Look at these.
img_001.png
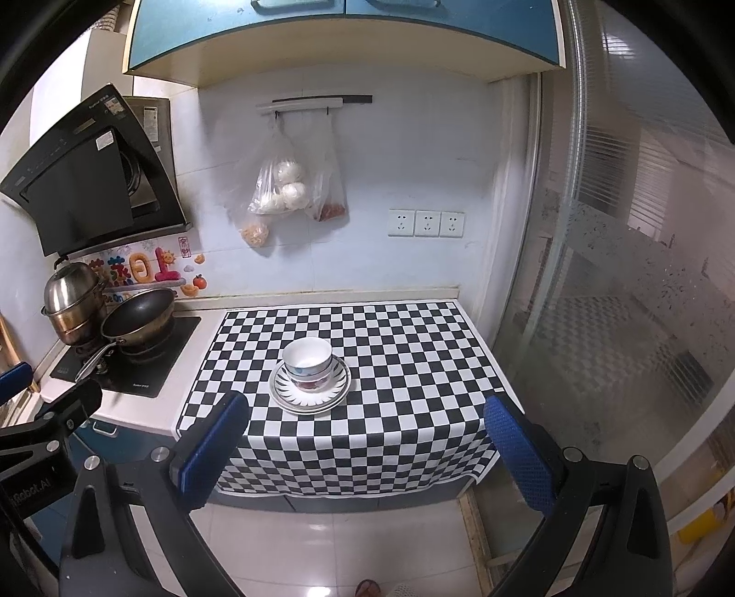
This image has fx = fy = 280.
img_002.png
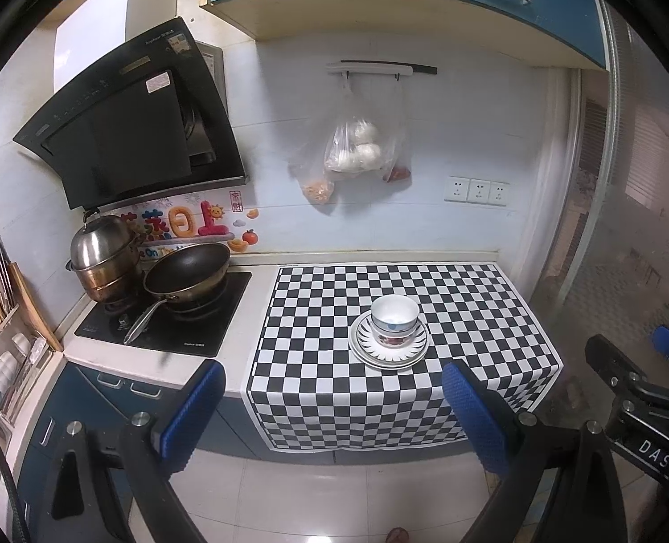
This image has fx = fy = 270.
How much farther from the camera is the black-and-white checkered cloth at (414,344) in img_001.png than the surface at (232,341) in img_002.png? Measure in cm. 13.4 centimetres
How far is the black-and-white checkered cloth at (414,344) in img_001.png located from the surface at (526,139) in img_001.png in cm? Around 75.2 centimetres
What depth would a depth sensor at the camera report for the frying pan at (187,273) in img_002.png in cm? Around 92.0 centimetres
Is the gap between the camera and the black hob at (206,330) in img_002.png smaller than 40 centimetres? No
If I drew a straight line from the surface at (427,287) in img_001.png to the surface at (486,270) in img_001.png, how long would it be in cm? Around 24.5 centimetres
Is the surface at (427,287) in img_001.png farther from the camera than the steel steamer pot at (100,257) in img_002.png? Yes
